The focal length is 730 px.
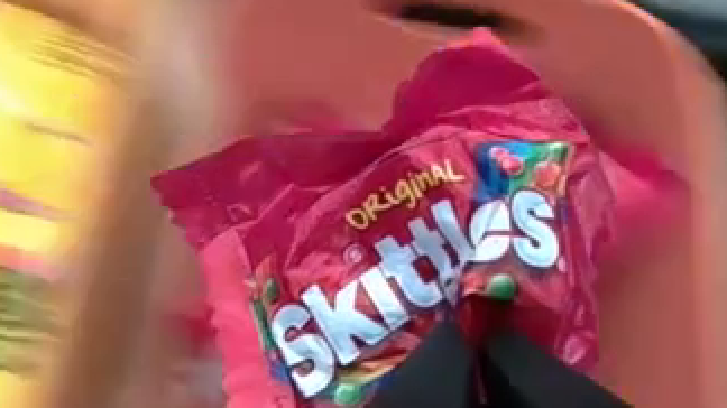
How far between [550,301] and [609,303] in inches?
5.29

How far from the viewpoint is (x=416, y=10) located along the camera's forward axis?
23.0cm

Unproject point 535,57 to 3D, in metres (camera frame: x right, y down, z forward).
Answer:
(0.056, -0.048, 0.234)

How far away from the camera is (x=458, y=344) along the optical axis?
0.311ft

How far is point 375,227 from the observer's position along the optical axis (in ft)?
0.38

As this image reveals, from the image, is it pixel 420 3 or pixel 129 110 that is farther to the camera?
pixel 129 110

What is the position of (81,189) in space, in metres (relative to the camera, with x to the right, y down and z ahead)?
(-0.089, -0.005, 0.237)

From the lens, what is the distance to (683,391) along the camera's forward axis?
185 mm

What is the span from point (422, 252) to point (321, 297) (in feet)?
0.06

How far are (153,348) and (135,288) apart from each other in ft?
0.07

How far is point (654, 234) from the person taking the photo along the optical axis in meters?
0.21

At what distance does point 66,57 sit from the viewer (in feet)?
0.81

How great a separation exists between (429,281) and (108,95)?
0.17m

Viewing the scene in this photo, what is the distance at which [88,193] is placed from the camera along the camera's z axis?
9.35 inches

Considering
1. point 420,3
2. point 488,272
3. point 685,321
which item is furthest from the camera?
point 420,3

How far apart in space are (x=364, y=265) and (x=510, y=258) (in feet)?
0.08

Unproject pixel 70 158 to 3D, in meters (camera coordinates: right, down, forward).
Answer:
(-0.094, -0.015, 0.239)

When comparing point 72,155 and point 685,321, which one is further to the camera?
point 72,155

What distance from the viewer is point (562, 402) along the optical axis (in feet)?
0.25

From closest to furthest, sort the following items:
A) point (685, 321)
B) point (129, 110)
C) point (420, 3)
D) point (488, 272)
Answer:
point (488, 272)
point (685, 321)
point (420, 3)
point (129, 110)

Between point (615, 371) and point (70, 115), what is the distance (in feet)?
0.63

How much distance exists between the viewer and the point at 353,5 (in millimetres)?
227

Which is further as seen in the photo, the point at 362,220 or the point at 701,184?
the point at 701,184
